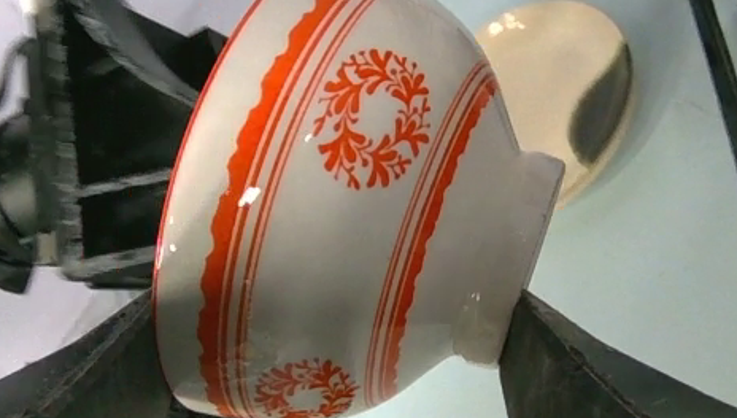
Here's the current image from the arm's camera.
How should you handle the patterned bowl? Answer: Grip it gently but securely and set it down slowly, since it looks like glazed ceramic that could chip or break.
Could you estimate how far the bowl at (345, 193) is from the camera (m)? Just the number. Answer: 0.115
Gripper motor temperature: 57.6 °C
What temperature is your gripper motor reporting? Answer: 57.6 °C
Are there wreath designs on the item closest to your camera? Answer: Yes, there are.
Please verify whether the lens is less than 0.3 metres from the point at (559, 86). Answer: nope
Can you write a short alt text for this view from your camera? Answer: A glossy white bowl with red-orange bands and leafy wreaths is tipped on its side between dark gripper fingers.
